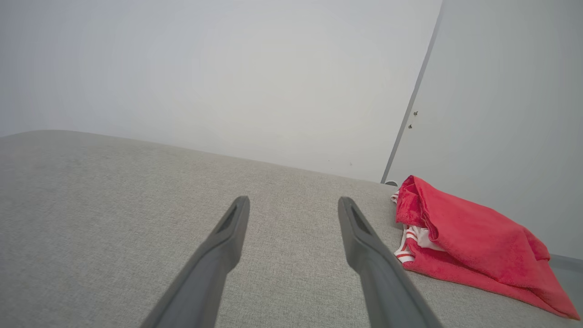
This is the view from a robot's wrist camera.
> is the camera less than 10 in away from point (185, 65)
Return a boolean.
False
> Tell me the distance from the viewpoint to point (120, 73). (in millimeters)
Point (120, 73) sits about 611 mm away.
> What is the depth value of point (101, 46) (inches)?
Approximately 22.9 in.
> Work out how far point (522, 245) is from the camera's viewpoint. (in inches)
Maybe 10.0 in.
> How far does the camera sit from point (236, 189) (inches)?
Somewhere near 13.9 in.
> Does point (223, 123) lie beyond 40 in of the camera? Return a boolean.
False
